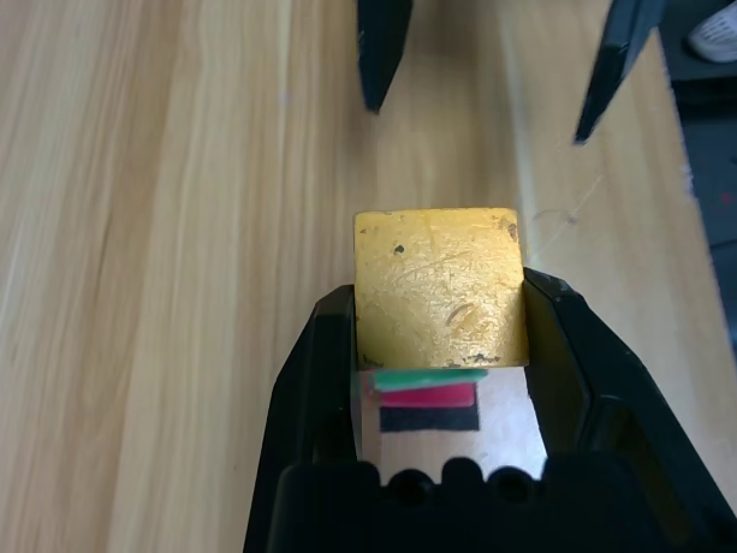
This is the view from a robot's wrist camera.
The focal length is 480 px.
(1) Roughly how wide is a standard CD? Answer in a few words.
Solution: About 12 centimetres
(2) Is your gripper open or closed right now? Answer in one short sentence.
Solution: It is closed around an object.
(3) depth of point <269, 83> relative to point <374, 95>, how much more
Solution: around 0.112 metres
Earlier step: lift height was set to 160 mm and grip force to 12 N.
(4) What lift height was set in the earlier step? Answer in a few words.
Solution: 160 mm
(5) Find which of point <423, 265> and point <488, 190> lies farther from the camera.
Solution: point <488, 190>
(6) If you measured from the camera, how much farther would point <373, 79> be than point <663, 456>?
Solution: around 0.119 metres
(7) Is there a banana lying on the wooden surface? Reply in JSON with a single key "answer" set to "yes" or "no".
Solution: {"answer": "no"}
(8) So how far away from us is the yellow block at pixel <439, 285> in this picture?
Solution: around 0.115 metres
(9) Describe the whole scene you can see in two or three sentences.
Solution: Black gripper fingers are holding a scuffed yellow block above a light wooden surface. Below the block, green, pinkish-red and dark layers are partly visible. Two dark pointed shapes reach in from the top, and a darker area lies beyond the surface on the right.
